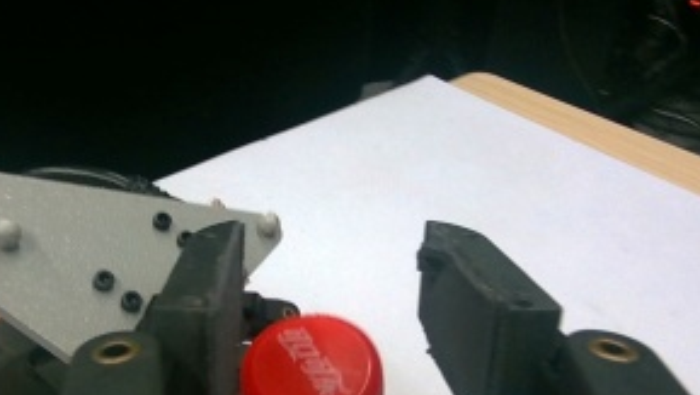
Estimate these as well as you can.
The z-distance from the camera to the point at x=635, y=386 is 6.5 cm.
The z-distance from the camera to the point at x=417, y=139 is 54.7 cm.
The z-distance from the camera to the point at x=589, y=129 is 57.3 cm.
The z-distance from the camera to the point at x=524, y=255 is 41.3 cm.
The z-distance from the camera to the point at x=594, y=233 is 43.4 cm.
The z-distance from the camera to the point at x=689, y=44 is 167.5 cm.
